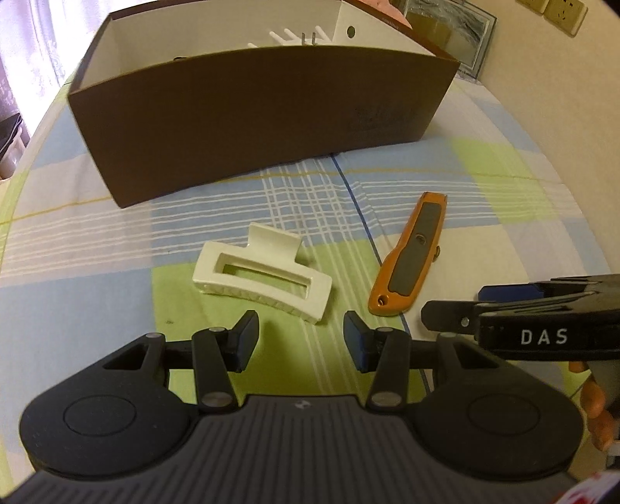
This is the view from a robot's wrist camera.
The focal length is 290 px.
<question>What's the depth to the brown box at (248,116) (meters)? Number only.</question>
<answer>0.196</answer>
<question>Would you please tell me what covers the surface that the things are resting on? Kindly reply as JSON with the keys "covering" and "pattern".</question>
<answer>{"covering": "tablecloth", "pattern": "plaid in green, blue and white"}</answer>
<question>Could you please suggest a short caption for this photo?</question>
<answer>Gripper facing items on a tablecloth</answer>
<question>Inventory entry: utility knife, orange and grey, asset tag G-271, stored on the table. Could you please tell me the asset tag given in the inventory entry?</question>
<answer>G-271</answer>
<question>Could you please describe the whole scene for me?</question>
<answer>A black gripper reaches in from the bottom of the view towards a white plastic piece with a rectangular opening and an orange and grey utility knife, both lying on a plaid tablecloth. Behind them is an open box that is brown outside and white inside, with some white items in it. At the right, part of another black device marked "DAS" is visible, with some fingertips below it.</answer>
